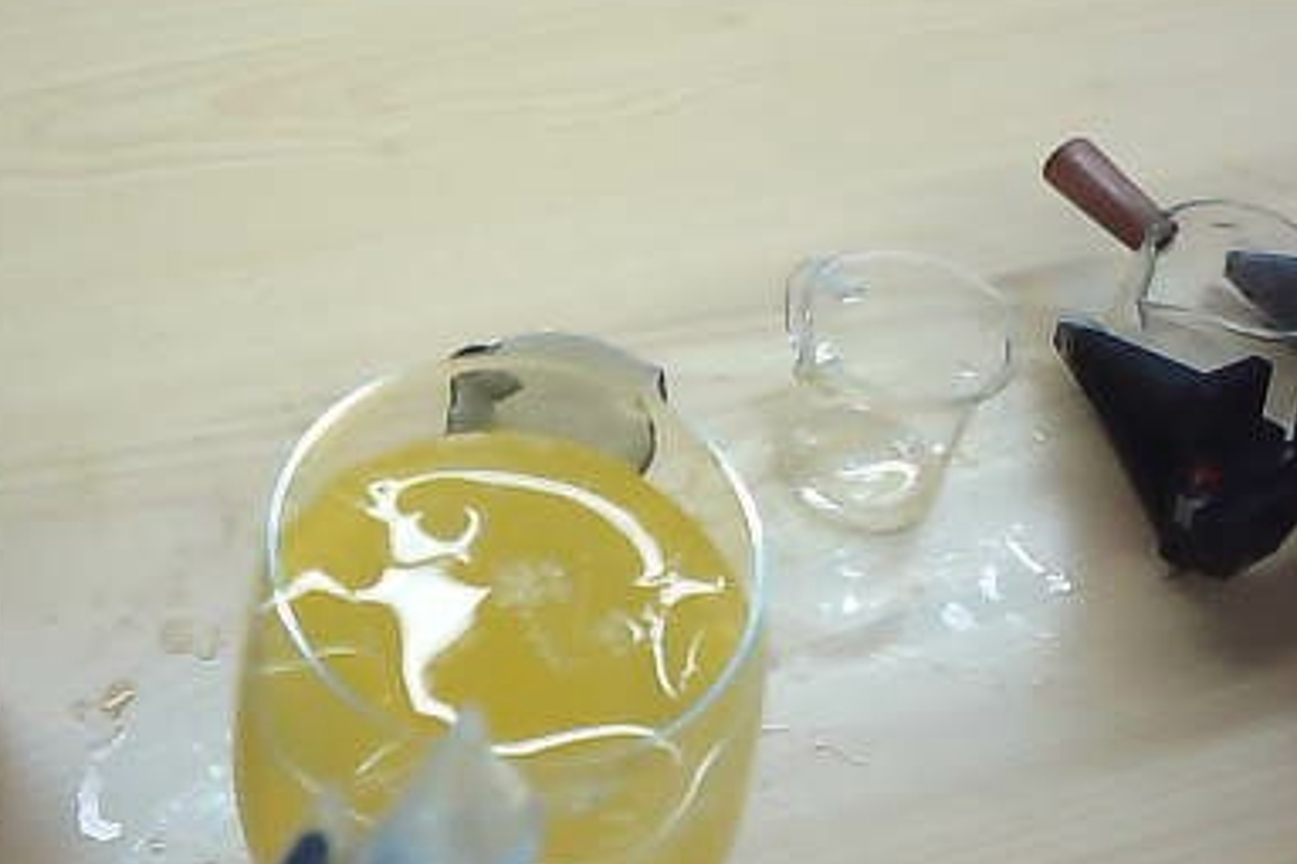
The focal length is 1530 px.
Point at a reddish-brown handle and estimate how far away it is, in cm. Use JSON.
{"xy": [1085, 174], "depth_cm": 51.1}
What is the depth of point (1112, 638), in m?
0.432
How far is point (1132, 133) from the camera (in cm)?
59.6
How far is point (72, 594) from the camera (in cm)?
42.0
